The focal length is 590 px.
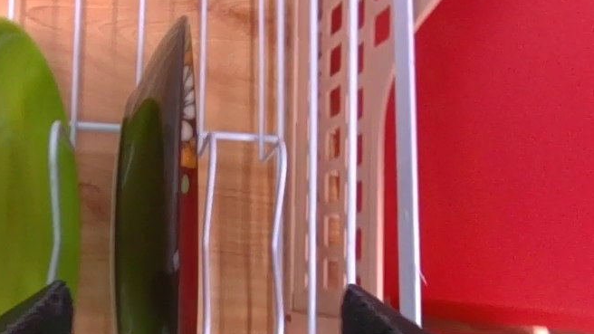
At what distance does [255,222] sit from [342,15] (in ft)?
0.365

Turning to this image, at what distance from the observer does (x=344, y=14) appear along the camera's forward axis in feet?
0.957

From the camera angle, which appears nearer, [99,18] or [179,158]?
[179,158]

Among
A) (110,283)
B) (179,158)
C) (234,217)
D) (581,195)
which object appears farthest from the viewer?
(234,217)

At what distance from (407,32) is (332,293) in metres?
0.126

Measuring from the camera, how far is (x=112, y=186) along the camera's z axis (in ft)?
0.936

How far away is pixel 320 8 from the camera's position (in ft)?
1.067

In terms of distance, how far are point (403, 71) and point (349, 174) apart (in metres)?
0.052

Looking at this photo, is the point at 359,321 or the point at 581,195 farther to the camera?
the point at 581,195

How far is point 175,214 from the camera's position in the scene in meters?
0.150

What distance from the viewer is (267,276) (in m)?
0.311

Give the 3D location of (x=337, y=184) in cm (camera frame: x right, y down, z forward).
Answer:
(1.9, 0.9, 30.3)

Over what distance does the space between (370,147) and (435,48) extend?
50 mm

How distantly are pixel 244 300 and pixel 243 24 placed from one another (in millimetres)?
149

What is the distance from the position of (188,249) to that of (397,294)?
12.2 centimetres

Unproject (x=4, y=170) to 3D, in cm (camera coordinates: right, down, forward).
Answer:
(-9.8, 0.1, 18.6)

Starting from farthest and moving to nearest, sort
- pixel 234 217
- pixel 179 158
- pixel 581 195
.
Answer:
pixel 234 217 > pixel 581 195 > pixel 179 158

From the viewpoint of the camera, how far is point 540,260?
211 millimetres

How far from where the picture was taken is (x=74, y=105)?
11.09 inches

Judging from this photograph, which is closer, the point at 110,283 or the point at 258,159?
the point at 110,283

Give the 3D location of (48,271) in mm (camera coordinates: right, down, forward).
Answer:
(-95, 40, 211)

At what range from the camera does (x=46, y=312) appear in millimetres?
118

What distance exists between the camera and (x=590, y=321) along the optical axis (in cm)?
19.4
